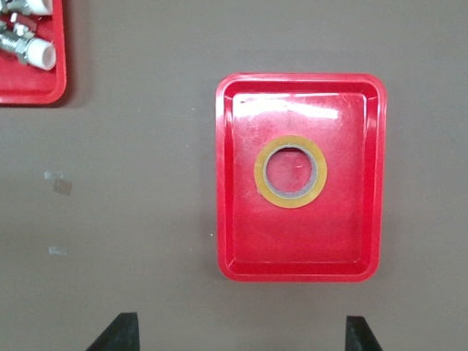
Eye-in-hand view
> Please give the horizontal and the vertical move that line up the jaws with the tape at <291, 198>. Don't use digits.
Right by five centimetres, up by one centimetre.
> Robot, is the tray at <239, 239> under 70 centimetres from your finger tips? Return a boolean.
True
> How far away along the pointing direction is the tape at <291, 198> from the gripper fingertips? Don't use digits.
Forty-one centimetres.
